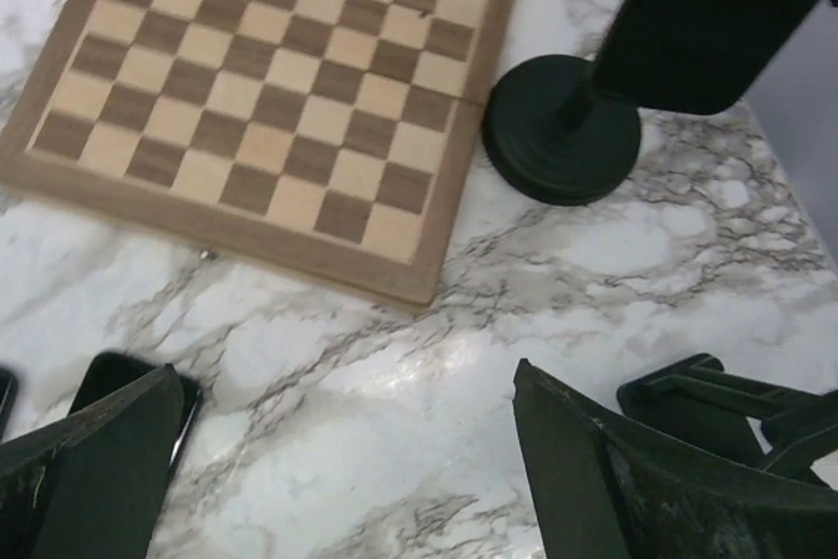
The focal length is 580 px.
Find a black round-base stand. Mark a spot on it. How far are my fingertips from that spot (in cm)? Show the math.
Where the fingertips would meet: pixel (346, 383), depth ~ 14.9 cm
Black round-base stand: pixel (561, 142), depth ~ 39.1 cm
Ahead = object depth - fingertip depth = 39.1 - 14.9 = 24.2 cm
Right of the fingertips ~ 13.6 cm
Down from the fingertips ~ -13.1 cm
Distance = sqrt(ahead**2 + right**2 + down**2) = sqrt(24.2**2 + 13.6**2 + (-13.1)**2) = 30.7 cm
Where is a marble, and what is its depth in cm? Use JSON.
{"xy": [347, 516], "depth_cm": 34.2}
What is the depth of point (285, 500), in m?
0.342
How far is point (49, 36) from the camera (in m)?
0.378
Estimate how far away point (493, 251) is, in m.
0.387
